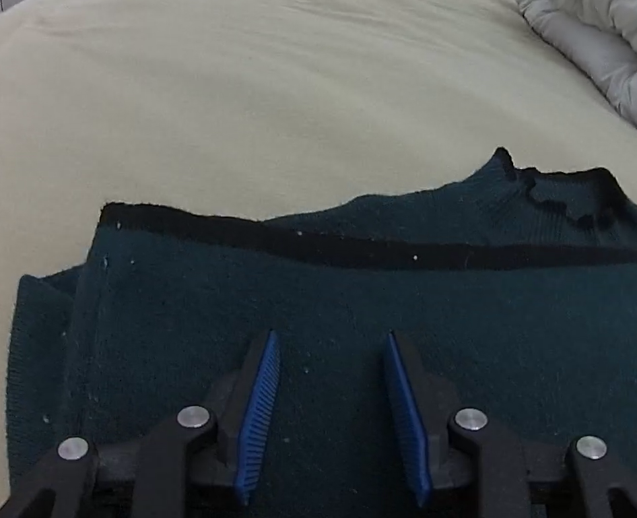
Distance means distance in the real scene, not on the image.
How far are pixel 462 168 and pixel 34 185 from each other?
0.748 ft

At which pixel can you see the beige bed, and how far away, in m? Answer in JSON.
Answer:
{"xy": [193, 103], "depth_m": 0.222}

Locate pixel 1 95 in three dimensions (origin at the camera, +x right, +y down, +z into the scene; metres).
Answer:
(-0.219, -0.107, 0.205)

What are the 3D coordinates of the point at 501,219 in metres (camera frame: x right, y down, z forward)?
(0.090, -0.019, 0.188)

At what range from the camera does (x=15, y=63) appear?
23.6 cm

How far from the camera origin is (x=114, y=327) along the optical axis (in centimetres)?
11.0

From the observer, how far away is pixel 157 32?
11.46 inches

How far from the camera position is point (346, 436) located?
10.4cm

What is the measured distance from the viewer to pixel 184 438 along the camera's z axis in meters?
0.07

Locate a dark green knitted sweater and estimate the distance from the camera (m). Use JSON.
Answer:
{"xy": [396, 306], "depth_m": 0.139}

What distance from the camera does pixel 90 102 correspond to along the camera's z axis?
0.21 metres

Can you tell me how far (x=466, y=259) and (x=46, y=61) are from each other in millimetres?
319

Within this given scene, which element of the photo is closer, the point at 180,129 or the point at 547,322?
the point at 547,322

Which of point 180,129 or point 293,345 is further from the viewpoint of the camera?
point 180,129

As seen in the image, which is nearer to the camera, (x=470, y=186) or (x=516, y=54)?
(x=470, y=186)

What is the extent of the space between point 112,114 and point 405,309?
18.8 cm

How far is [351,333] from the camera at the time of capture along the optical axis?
0.416ft

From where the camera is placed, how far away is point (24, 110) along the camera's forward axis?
0.645 ft

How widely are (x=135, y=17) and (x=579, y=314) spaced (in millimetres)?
414
